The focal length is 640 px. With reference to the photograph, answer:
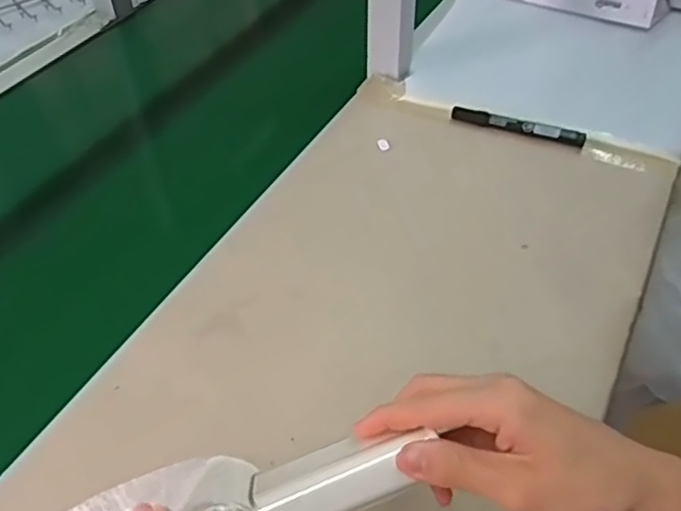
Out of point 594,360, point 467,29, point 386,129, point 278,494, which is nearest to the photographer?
point 278,494

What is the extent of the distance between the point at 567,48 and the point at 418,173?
0.265 meters

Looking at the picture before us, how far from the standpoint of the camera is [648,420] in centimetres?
96.5

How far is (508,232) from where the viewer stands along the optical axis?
1.906 feet

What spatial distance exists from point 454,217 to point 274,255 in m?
0.171

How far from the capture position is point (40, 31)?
86.1cm

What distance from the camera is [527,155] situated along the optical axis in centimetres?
64.0

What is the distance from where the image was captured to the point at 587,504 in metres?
0.310

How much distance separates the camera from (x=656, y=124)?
67.7 centimetres

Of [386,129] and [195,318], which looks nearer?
[195,318]

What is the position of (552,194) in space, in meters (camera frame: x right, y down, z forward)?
(0.191, -0.057, 0.600)

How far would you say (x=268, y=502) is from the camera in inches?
13.16

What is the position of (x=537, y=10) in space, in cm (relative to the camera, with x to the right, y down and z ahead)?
(23.4, -29.4, 78.3)

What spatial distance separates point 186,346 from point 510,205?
1.033ft

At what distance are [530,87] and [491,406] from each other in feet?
1.801

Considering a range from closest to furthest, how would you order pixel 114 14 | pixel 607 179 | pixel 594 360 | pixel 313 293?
1. pixel 594 360
2. pixel 313 293
3. pixel 607 179
4. pixel 114 14

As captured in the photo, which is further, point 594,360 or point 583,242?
point 583,242

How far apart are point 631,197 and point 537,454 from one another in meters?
0.356

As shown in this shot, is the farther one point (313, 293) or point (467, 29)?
point (467, 29)

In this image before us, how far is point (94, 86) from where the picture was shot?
2.810 feet

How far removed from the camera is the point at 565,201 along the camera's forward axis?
23.43 inches

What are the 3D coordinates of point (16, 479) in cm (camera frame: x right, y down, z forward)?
(-22.2, 15.3, 42.9)

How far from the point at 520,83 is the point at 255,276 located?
0.430 meters
